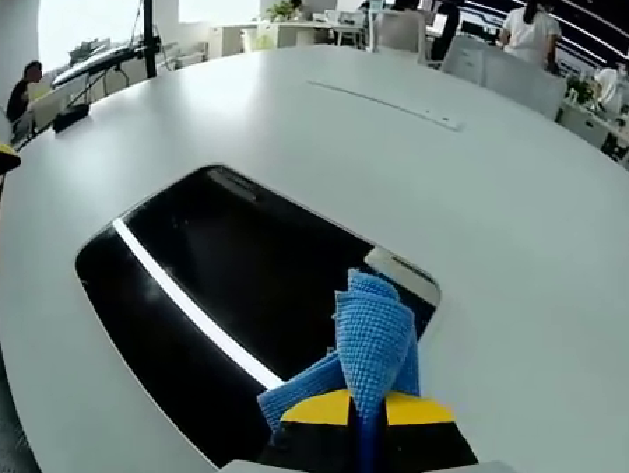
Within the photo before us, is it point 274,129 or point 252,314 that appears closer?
point 252,314

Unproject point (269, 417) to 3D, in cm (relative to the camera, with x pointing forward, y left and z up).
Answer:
(11.1, 2.2, -7.8)

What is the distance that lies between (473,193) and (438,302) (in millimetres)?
156

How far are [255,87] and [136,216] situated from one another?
378 millimetres

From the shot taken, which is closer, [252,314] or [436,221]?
[252,314]

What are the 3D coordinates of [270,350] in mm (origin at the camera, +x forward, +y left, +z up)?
(137, 23, -55)

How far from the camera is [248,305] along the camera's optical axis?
0.156m

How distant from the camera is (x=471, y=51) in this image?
79.0 centimetres

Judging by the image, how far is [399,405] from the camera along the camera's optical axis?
0.082 metres

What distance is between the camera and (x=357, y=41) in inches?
143.05

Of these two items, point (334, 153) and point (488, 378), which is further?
point (334, 153)

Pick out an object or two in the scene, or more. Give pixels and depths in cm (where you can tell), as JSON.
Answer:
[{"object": "soft blue cleaning cloth", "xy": [369, 339], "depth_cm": 9.9}, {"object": "mirror", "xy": [222, 300]}]

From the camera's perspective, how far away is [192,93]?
478 mm

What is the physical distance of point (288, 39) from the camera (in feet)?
11.252

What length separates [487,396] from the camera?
119mm

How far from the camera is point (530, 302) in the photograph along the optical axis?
0.163 meters

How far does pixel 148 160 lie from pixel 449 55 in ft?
3.413

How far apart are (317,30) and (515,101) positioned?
3863 millimetres
